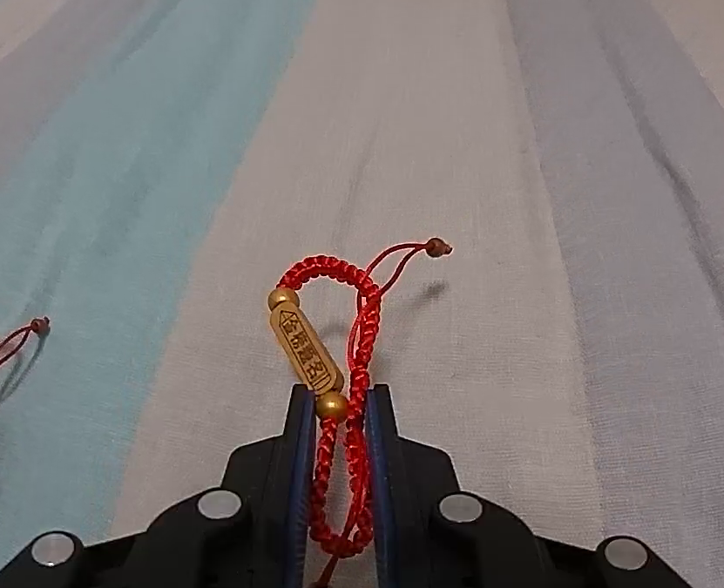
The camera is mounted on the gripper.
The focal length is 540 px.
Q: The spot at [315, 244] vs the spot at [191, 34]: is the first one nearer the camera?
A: Yes
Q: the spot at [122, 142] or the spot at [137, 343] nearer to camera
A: spot at [137, 343]
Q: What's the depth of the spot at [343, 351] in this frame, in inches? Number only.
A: 6.9
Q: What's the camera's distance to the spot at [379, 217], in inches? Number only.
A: 8.5
